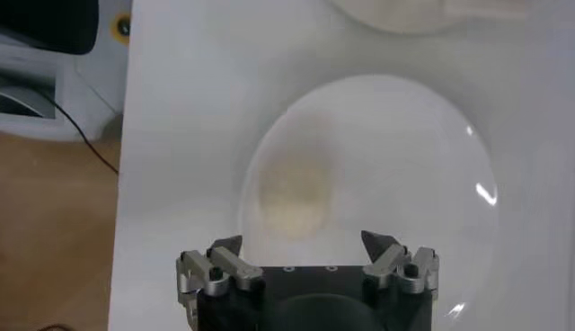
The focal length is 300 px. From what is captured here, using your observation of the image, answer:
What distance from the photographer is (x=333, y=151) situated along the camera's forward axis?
0.333 metres

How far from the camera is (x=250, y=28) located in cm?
32.3

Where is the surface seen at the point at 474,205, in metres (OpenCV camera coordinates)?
(0.226, 0.042, 0.358)

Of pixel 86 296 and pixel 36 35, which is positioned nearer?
pixel 36 35

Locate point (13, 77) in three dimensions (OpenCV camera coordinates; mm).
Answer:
(-709, -239, 754)

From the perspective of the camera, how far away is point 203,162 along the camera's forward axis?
31.4 centimetres

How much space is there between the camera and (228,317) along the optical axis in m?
0.133

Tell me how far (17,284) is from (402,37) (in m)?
1.303

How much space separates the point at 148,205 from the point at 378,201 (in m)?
0.254

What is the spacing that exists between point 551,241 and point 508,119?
0.179 meters

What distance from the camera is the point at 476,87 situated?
0.375 meters

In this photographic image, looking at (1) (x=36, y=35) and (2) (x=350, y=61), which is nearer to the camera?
(2) (x=350, y=61)

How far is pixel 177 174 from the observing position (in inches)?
12.19

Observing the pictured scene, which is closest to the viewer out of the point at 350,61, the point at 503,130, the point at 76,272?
the point at 350,61

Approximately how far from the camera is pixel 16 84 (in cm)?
76.0

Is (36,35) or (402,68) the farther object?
(36,35)

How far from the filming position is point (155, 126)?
12.03 inches

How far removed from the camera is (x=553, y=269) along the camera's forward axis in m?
0.401

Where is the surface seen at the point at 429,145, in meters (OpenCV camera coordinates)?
(0.166, -0.031, 0.351)

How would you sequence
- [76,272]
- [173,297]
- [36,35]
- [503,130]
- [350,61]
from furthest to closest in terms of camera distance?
1. [76,272]
2. [36,35]
3. [503,130]
4. [350,61]
5. [173,297]

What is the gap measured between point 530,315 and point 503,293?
0.180ft

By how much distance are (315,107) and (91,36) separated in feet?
2.470

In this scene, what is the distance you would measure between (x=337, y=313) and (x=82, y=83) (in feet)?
2.982
